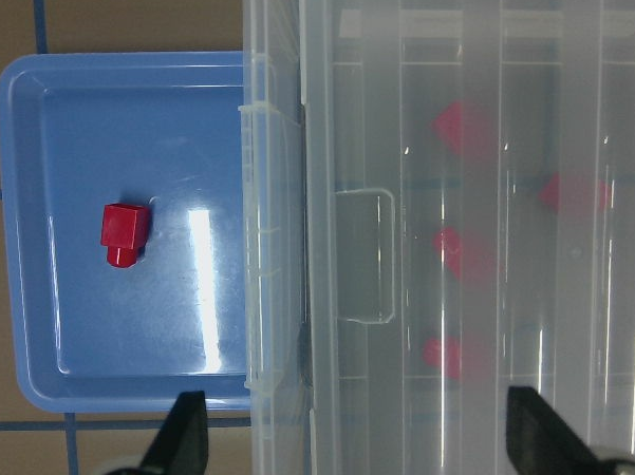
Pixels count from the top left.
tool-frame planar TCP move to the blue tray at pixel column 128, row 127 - left: 8 inches and up: 5 inches
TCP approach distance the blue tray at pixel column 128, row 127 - 13 inches
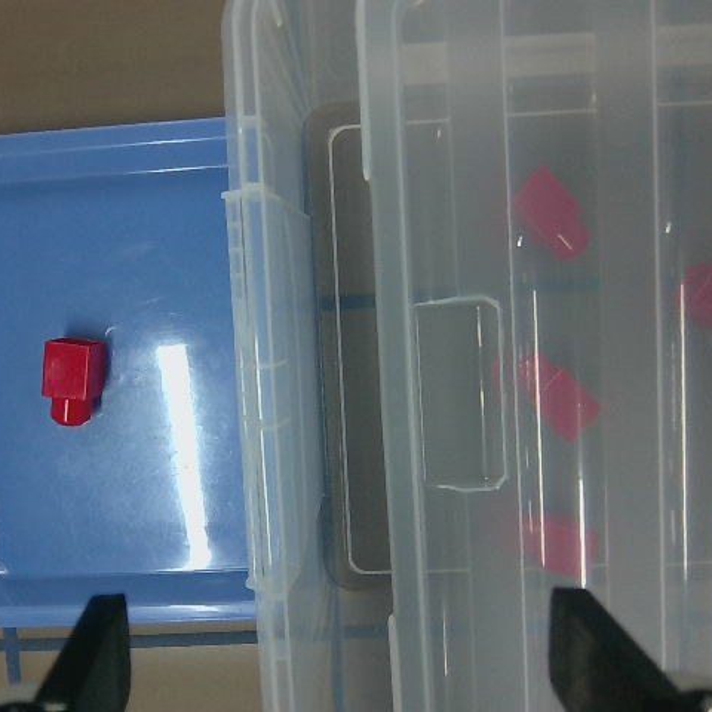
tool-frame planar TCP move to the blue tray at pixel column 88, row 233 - left: 6 inches and up: 4 inches
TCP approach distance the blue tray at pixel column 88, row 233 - 13 inches
